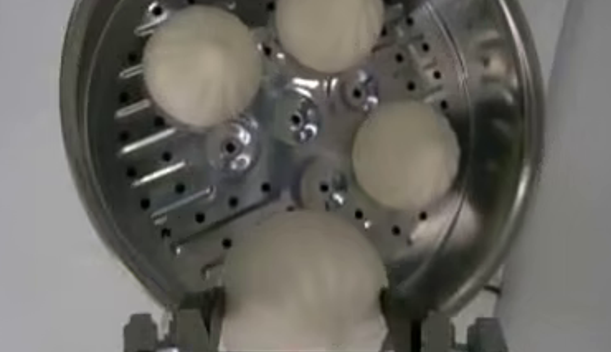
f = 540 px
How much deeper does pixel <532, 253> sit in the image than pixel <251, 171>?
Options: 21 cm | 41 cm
21 cm
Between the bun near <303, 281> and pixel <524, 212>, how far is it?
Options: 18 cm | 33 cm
18 cm
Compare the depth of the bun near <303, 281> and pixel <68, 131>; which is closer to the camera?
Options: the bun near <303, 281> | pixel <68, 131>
the bun near <303, 281>
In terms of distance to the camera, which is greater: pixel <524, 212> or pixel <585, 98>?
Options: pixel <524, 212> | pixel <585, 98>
pixel <585, 98>
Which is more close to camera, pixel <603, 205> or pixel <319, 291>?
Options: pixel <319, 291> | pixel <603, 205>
pixel <319, 291>
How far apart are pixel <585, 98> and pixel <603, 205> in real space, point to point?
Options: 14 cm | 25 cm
14 cm
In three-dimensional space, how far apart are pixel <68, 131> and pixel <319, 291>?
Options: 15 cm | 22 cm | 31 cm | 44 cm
15 cm
